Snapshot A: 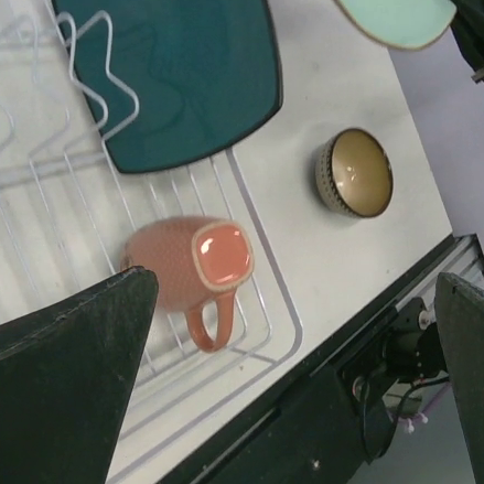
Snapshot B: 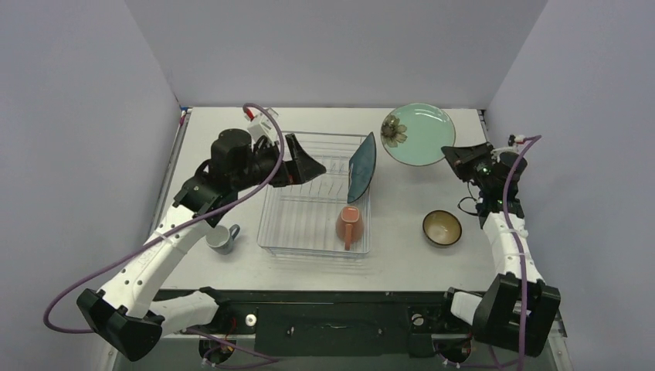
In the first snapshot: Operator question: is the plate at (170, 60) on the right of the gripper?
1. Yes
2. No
2. No

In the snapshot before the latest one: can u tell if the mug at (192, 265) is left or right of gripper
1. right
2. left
2. left

